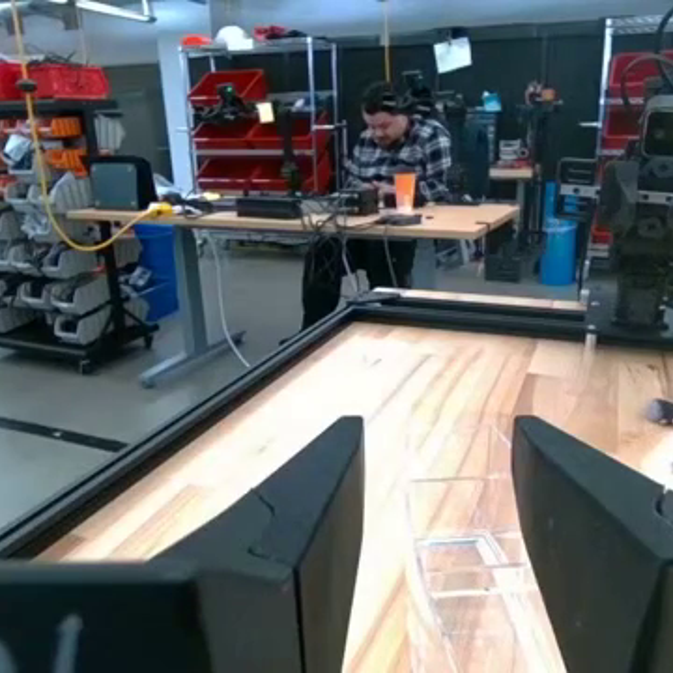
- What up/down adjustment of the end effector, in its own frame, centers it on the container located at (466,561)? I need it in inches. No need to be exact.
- Move the gripper 8 in down.
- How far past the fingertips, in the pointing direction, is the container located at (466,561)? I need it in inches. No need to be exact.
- About 8 in, forward only.
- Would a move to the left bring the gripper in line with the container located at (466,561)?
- nope
